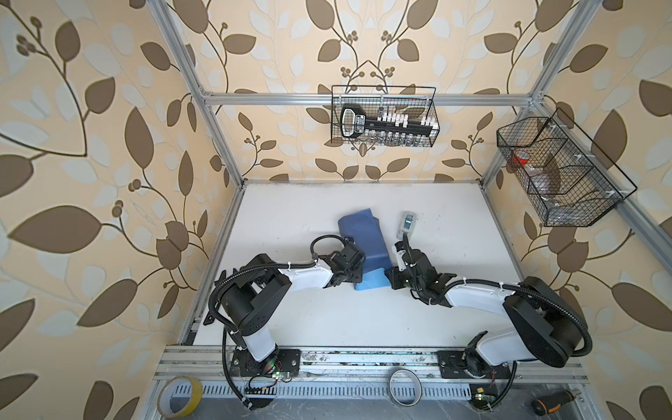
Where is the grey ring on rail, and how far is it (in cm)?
(405, 387), 72.2 cm
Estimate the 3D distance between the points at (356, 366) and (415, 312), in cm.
24.3
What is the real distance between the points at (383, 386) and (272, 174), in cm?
96.7
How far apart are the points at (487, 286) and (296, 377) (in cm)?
57.3
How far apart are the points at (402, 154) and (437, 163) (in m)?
0.175
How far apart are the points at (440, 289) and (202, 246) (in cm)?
85.7
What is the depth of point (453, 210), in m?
1.123
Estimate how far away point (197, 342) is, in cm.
80.5
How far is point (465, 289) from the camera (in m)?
0.586
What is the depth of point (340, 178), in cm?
125.4
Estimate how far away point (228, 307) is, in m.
0.479
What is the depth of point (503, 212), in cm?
115.7
